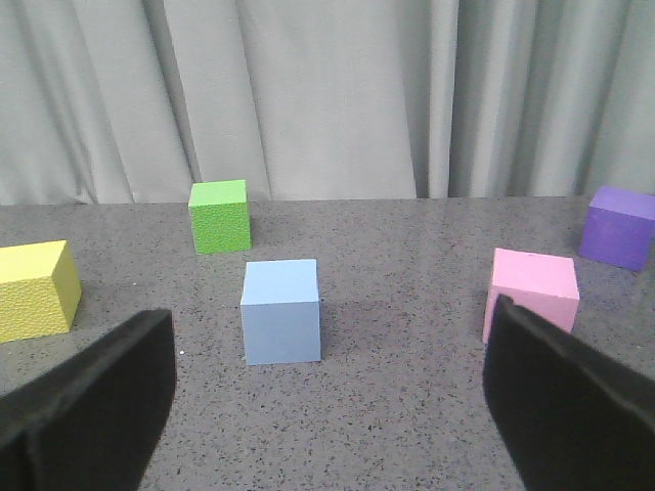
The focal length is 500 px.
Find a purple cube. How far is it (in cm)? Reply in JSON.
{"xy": [619, 227], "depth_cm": 50.0}
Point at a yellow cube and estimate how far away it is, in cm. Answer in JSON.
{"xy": [39, 281], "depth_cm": 41.9}
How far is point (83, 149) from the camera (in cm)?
66.5
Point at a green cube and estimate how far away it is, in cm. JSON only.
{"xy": [217, 204], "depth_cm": 53.3}
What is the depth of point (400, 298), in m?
0.478
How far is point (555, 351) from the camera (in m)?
0.083
